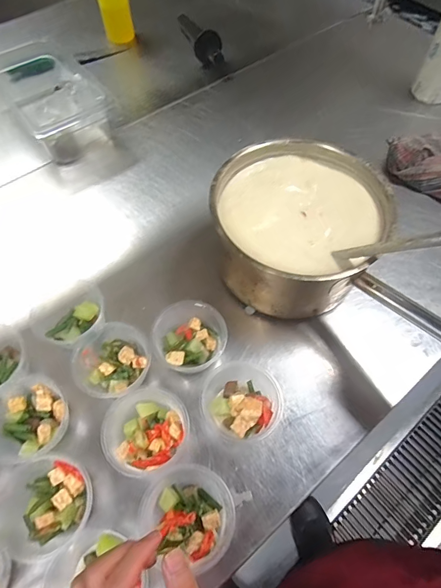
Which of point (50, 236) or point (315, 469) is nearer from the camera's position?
point (315, 469)

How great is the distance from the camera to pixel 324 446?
1.631ft

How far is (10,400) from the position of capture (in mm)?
486

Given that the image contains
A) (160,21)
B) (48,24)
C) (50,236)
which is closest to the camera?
(50,236)

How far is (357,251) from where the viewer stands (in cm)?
48.1

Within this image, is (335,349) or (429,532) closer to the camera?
(335,349)

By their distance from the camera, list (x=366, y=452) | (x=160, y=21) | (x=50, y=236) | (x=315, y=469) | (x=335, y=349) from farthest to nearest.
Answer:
(x=366, y=452)
(x=160, y=21)
(x=50, y=236)
(x=335, y=349)
(x=315, y=469)

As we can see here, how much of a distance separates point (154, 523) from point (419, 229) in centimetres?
63.6

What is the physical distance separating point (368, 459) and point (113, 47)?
1.507 meters

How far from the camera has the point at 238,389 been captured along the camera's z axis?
1.709 feet

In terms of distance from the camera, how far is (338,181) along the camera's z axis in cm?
57.6

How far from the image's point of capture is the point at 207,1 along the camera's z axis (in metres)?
1.156

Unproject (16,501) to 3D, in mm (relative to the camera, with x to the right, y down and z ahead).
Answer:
(-262, 266, 482)

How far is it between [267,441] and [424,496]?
1.088 meters

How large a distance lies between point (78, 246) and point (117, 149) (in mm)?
249

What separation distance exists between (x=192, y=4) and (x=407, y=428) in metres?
1.555

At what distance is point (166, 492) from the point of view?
449mm

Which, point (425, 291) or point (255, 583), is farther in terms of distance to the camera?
point (255, 583)

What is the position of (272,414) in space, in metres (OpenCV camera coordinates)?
(0.066, 0.154, 0.480)

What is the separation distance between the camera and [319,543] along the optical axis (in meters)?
1.130

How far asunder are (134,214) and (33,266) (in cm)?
19.9

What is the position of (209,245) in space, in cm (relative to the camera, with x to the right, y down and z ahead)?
(-1.7, -7.9, 61.0)

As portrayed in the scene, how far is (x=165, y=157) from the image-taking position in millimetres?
775
